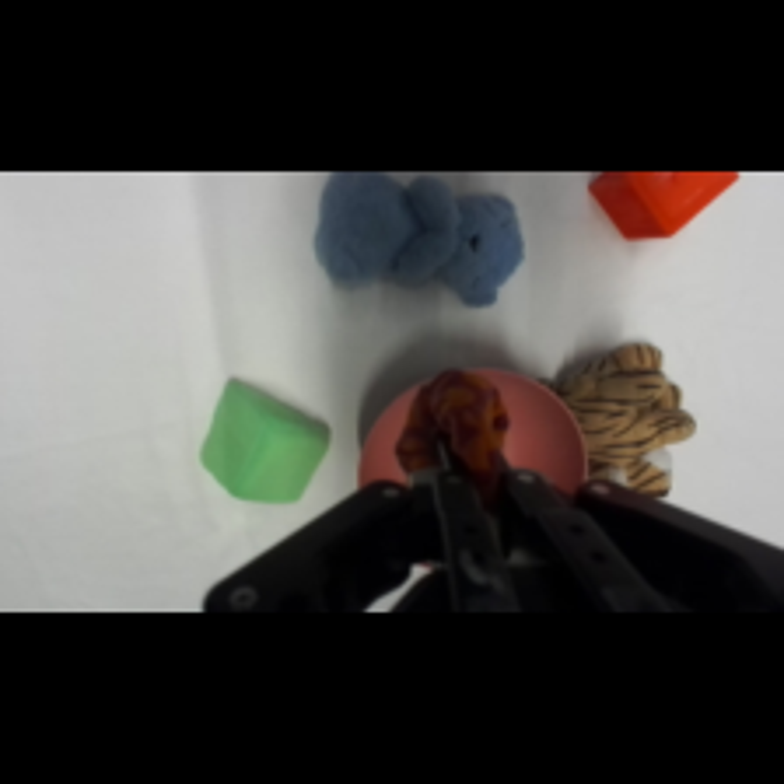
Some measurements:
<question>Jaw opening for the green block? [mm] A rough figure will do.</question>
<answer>Around 88 mm</answer>
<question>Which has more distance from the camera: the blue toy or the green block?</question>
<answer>The green block</answer>
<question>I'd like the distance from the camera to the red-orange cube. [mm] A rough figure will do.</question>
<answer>Around 289 mm</answer>
